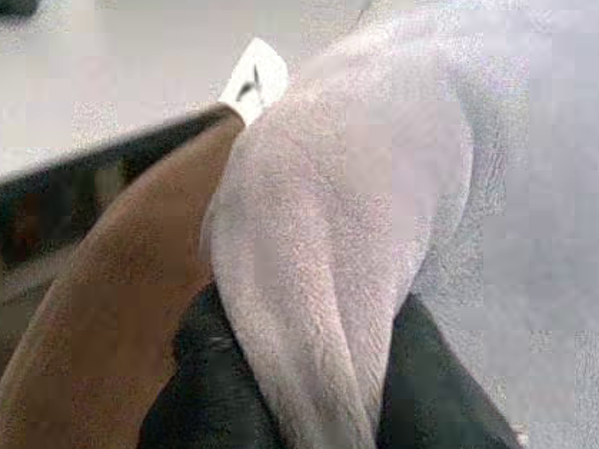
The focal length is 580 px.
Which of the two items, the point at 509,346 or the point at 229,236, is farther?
the point at 509,346

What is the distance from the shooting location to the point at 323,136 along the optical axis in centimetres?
8.6

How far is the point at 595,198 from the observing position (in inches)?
4.65

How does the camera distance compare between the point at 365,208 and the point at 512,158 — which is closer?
the point at 365,208

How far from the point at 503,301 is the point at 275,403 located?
0.182 ft

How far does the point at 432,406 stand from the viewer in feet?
0.203

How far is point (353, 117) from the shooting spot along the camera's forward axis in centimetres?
9.1

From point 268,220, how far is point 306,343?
0.057ft

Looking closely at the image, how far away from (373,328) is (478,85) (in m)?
0.062

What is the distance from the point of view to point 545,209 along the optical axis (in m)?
0.113

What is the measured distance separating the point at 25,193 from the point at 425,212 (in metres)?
0.350

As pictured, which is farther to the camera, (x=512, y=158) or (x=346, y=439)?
(x=512, y=158)

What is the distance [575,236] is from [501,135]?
0.95 inches

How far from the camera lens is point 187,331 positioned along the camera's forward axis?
6.9 cm

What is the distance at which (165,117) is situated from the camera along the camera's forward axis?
0.431 m

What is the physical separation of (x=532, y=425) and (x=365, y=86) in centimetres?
6.0

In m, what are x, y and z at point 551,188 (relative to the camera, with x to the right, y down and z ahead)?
(0.048, -0.007, 0.115)

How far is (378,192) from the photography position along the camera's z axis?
3.26 inches

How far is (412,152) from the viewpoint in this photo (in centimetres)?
9.3

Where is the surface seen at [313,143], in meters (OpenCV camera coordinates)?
(0.002, -0.011, 0.084)

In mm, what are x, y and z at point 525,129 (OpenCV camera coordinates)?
(43, -18, 115)
